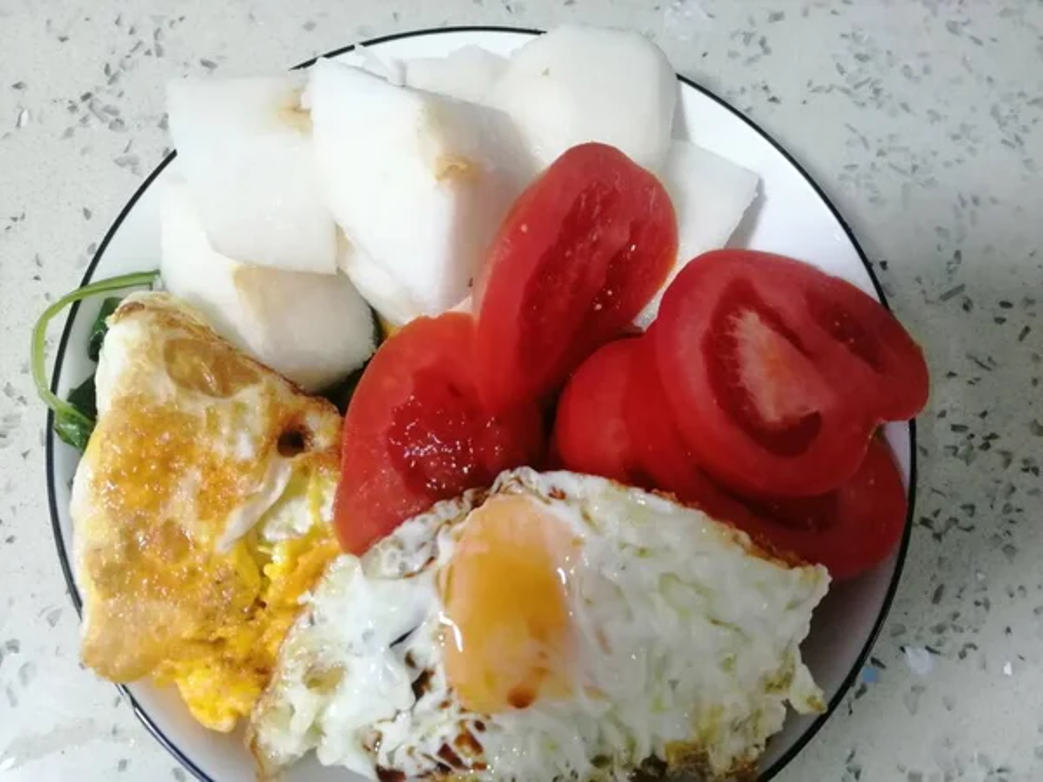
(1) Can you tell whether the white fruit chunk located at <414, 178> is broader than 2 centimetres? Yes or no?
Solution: yes
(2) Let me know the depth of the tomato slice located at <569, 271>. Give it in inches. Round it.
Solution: about 13 inches
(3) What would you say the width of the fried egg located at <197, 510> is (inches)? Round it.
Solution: about 2 inches
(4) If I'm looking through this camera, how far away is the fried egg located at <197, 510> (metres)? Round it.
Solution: about 0.33 metres
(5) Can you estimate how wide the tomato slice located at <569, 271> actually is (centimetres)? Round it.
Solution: about 3 centimetres
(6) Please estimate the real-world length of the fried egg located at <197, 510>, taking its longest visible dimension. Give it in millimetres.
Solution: about 91 millimetres
